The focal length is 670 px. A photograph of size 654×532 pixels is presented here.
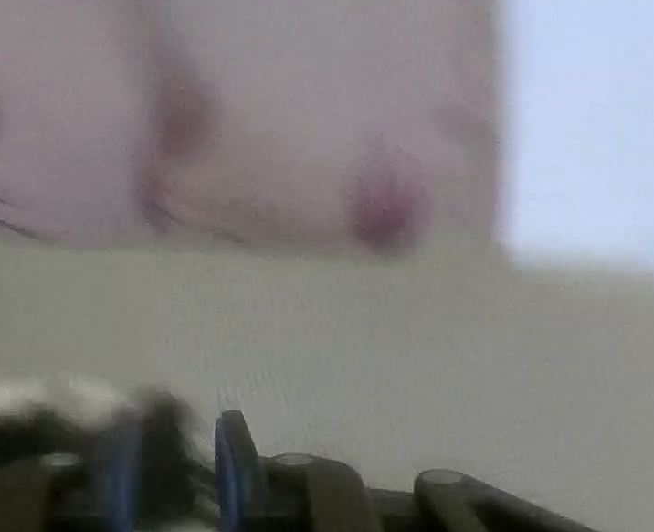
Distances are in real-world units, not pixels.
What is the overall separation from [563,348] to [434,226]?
0.159 metres

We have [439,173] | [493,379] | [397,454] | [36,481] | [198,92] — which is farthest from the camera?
[439,173]

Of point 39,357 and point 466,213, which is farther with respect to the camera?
point 466,213

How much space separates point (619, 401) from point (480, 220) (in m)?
0.211

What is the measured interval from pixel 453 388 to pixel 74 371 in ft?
0.612

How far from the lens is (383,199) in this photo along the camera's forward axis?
48.9 centimetres

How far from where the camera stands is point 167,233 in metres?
0.472

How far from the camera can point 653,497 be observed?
26.9 centimetres

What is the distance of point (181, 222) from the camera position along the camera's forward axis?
1.543 feet

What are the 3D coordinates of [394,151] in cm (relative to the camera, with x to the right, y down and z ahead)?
(4.9, -8.0, 47.3)

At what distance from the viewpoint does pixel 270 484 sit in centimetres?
8.7

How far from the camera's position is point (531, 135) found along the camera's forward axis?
494 mm

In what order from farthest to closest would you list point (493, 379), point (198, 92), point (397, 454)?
point (198, 92), point (493, 379), point (397, 454)

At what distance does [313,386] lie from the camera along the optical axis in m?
0.326

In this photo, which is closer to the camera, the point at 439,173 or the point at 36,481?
the point at 36,481

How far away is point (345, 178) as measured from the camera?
1.554 ft

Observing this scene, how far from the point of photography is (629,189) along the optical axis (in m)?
0.526

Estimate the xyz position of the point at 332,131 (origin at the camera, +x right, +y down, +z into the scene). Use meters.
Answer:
(0.005, -0.091, 0.455)

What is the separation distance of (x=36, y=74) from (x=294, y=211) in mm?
205

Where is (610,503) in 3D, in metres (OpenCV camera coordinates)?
(0.128, 0.100, 0.265)

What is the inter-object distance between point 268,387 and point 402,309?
0.119 m

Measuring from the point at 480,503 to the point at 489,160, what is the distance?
438 millimetres

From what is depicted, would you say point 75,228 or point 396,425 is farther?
point 75,228
